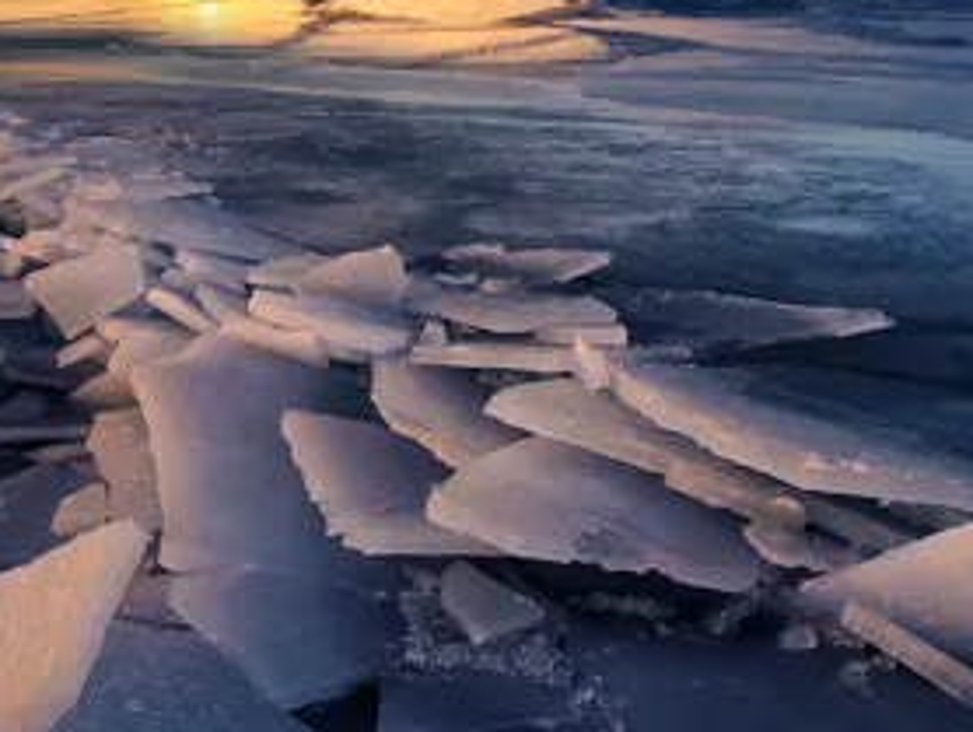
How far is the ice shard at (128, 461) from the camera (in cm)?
148.5
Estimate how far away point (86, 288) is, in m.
2.057
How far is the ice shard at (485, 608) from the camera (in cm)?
116.1
